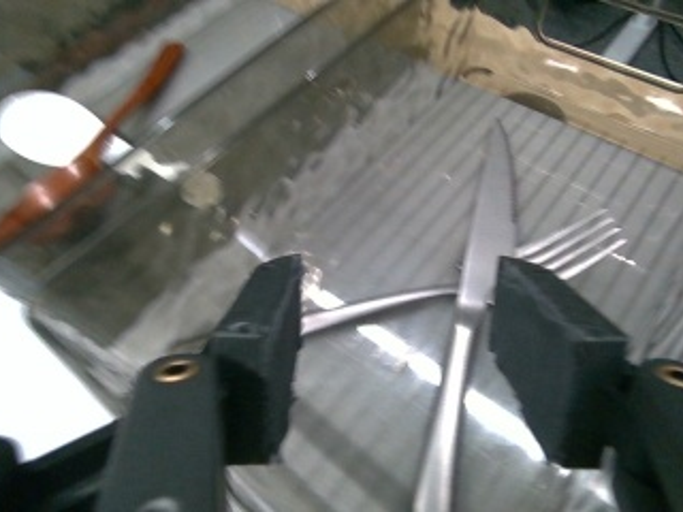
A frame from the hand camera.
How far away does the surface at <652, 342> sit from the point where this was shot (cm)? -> 18.8 centimeters
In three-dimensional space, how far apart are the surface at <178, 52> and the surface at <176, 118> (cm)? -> 16.8 centimeters
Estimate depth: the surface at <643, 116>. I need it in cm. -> 23.8 centimeters
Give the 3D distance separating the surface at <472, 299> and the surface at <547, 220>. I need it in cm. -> 6.3 centimeters
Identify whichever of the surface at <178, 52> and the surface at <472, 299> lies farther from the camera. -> The surface at <178, 52>
